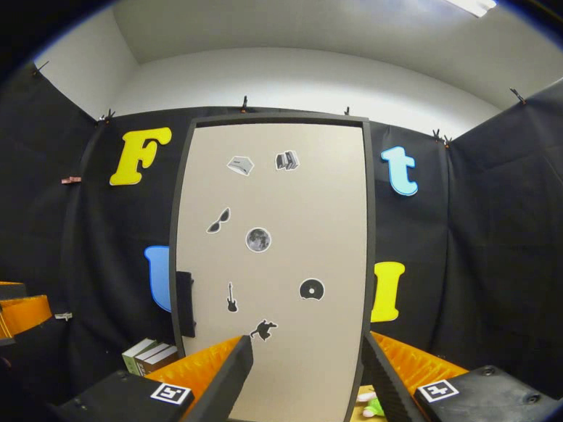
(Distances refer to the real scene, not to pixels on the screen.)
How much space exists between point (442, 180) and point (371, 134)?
17.43 inches

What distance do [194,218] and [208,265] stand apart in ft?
0.336

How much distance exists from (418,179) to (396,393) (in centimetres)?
109.3

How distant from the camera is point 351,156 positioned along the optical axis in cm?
41.5

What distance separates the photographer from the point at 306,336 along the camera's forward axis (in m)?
0.354

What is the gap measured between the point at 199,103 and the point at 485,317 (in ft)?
5.677

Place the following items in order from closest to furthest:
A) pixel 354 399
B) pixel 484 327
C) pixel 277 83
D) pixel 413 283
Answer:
1. pixel 354 399
2. pixel 484 327
3. pixel 413 283
4. pixel 277 83

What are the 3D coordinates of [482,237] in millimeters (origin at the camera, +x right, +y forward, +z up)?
(817, 685, -101)

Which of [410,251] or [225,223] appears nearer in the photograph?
[225,223]

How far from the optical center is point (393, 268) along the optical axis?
2.844 feet

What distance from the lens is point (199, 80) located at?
1.061 m

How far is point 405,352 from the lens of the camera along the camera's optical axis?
3.57 inches

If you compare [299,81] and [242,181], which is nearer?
[242,181]

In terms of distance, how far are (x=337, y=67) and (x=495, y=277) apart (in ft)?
4.809

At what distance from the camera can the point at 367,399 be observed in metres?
0.476

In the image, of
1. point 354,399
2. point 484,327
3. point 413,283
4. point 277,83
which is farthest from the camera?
point 277,83

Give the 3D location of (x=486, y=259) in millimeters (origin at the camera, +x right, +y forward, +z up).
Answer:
(812, 639, -197)

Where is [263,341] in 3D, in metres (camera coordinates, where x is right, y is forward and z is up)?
(-0.038, 0.358, -0.265)

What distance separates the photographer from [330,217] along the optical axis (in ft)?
1.295

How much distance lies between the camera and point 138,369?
424 millimetres

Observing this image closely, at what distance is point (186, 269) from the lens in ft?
1.309

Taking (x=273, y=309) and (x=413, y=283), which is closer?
(x=273, y=309)

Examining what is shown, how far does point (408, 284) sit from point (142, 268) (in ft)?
3.705
